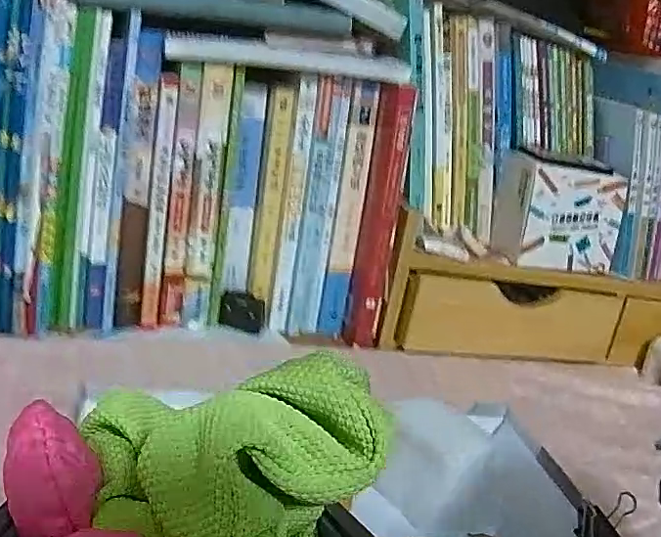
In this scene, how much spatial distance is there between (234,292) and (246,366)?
0.299 ft

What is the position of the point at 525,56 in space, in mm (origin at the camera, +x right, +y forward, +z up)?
(192, 664, 202)

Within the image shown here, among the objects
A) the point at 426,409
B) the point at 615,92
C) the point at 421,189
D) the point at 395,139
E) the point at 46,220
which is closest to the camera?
the point at 426,409

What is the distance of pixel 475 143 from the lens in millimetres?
674

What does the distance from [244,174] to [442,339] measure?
8.76 inches

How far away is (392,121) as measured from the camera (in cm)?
58.2

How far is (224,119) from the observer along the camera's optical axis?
0.567 metres

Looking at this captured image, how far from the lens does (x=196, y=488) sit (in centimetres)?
11.3

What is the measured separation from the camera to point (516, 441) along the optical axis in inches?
19.00

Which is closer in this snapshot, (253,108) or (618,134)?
(253,108)

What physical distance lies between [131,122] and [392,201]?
0.218 m

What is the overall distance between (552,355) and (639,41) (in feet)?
1.107

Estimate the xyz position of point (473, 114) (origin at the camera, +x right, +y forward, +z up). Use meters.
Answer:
(0.136, 0.664, 0.142)

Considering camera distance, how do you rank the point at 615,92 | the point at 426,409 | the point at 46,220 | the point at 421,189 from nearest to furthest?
the point at 426,409 → the point at 46,220 → the point at 421,189 → the point at 615,92

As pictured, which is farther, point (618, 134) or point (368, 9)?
point (618, 134)

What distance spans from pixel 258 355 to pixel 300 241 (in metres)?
0.108

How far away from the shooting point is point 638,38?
0.694 metres

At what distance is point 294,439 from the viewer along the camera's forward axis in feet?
0.385

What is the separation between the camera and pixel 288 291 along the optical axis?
25.33 inches

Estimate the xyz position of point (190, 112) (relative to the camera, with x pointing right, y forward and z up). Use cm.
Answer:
(-10.6, 55.6, 12.3)

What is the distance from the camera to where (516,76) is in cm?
66.5

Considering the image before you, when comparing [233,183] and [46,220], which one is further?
[233,183]

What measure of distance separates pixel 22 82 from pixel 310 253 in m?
0.281
